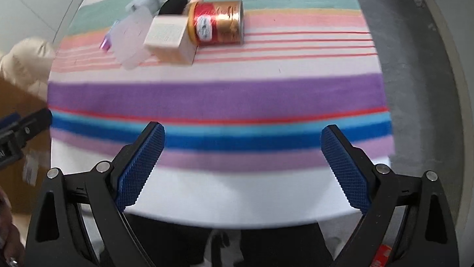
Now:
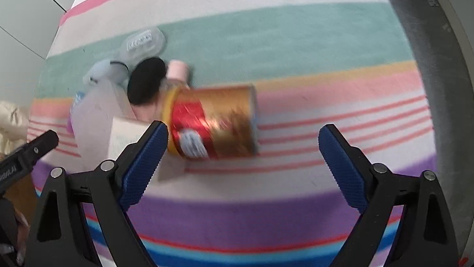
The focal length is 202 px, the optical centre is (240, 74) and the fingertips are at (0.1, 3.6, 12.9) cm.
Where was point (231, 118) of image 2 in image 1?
[229, 10]
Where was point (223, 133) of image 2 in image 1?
[224, 17]
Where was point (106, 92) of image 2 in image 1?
[144, 13]
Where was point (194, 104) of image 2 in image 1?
[208, 4]
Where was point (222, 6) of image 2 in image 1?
out of view
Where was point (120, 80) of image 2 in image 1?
[153, 11]
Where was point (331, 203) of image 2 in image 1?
[292, 87]
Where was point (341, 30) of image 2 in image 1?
out of view
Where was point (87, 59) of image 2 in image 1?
[123, 2]
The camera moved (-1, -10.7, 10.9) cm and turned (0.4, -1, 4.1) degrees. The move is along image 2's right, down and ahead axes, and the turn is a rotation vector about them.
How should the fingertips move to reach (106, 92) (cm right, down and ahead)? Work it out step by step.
In image 1: (144, 13)
Lens distortion: too large to triangulate
Depth ≈ 18.4 cm
Right of the camera ≈ -14.6 cm
Down from the camera ≈ 1.9 cm
Offset = (right, down, depth) − fingertips = (-14.6, 1.9, 18.4) − (0.1, 3.6, 12.9) = (-14.7, -1.7, 5.5) cm
If I closed now, would that point be between the fingertips? no
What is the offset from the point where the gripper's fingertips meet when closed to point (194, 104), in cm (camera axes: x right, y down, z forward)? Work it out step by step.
In image 1: (208, 4)
Lens distortion: too large to triangulate
Depth ≈ 13.3 cm
Right of the camera = (x − centre x) × depth ÷ focal length = (194 − 240) × 13.3 ÷ 202 = -3.0 cm
Down from the camera = (y − centre y) × depth ÷ focal length = (104 − 74) × 13.3 ÷ 202 = 2.0 cm
Offset = (right, down, depth) − fingertips = (-3.0, 2.0, 13.3) − (0.1, 3.6, 12.9) = (-3.1, -1.6, 0.4) cm
If I closed now, would that point be between the fingertips? maybe
